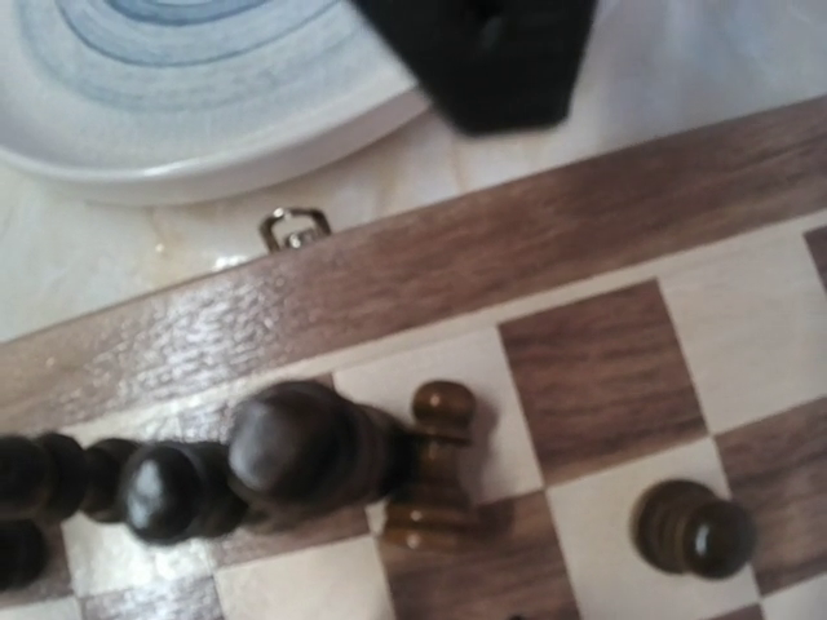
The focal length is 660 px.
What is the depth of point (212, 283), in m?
0.125
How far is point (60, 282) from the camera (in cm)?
15.7
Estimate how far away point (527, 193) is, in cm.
12.2
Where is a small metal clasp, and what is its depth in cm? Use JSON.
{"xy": [314, 226], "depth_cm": 13.7}
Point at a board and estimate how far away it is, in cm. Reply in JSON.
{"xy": [624, 302], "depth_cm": 11.5}
